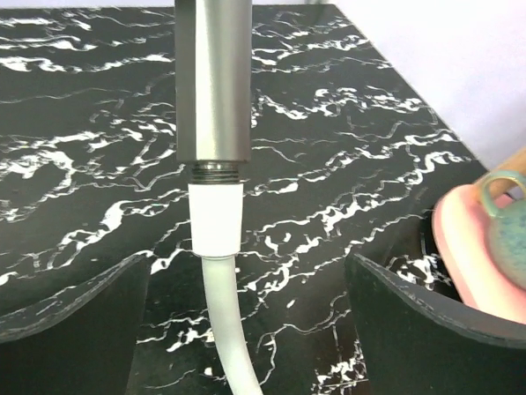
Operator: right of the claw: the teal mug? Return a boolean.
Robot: true
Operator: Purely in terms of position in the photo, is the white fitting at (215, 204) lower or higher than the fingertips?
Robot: higher
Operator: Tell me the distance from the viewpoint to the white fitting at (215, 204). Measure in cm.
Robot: 13.3 cm
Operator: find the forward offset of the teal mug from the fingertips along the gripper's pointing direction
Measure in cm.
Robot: 12.6 cm
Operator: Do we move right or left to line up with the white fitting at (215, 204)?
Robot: left
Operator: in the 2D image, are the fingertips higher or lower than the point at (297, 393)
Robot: higher
